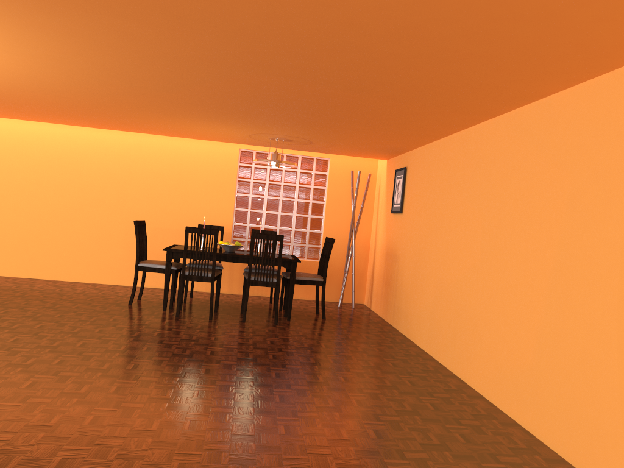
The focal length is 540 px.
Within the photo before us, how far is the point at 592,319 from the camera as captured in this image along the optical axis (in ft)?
7.56

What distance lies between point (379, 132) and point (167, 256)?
2196mm

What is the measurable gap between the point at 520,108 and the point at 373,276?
339cm

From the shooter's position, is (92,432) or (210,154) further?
(210,154)

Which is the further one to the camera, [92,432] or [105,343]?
[105,343]

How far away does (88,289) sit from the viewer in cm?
577

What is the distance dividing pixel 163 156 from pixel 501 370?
179 inches

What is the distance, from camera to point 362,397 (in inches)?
119

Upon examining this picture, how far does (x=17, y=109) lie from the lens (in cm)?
500

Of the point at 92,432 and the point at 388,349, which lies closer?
the point at 92,432

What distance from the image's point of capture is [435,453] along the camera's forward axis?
233cm

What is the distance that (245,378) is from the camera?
3.14 m

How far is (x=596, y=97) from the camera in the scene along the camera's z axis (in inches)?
95.0

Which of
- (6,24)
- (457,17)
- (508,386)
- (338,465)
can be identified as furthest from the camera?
(508,386)

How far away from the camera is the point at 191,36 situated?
7.86ft

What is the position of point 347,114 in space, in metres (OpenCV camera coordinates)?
(0.25, -0.84, 3.79)

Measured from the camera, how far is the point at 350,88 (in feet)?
9.97

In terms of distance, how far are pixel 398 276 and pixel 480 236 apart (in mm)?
1809

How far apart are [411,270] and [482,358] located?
1.63 meters

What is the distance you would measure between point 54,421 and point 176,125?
3294 mm

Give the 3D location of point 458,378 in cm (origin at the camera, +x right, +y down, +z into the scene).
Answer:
(98, 96, 360)

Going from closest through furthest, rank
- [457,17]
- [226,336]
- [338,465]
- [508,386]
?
[457,17] < [338,465] < [508,386] < [226,336]

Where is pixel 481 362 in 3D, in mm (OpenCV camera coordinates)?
(1038, 784, 3304)
